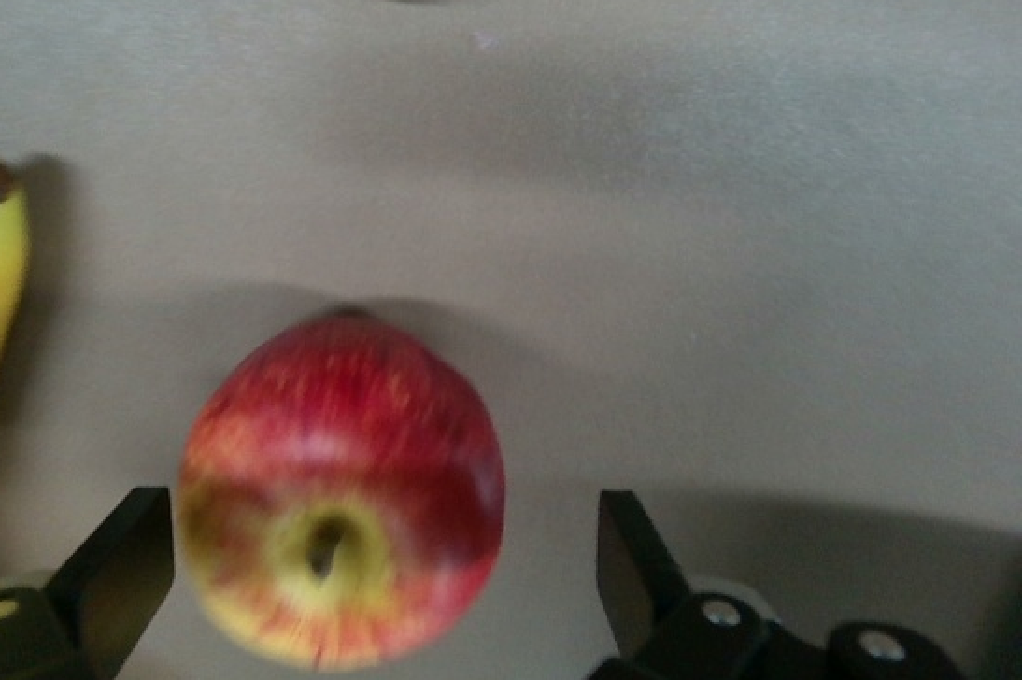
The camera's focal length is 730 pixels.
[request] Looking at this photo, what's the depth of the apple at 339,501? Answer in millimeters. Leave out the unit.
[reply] 139
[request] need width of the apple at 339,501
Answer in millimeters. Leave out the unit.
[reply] 70
